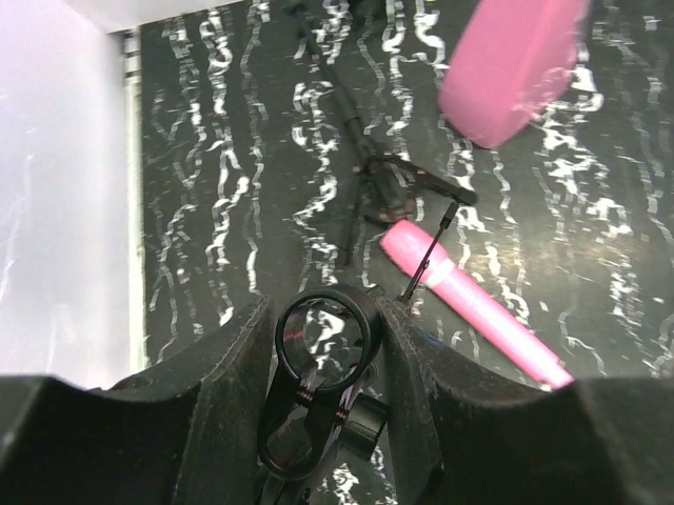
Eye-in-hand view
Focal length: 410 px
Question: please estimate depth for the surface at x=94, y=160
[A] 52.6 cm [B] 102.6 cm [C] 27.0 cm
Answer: [A]

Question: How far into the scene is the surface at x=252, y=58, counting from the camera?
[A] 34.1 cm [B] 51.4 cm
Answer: [B]

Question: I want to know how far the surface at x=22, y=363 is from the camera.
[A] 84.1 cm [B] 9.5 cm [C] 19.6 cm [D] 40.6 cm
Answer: [D]

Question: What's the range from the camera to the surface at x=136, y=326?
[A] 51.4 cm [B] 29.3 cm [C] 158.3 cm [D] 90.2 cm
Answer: [A]

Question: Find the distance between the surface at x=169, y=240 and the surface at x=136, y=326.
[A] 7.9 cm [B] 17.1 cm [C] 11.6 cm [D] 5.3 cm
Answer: [C]

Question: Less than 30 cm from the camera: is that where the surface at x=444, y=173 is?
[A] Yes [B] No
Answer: [B]

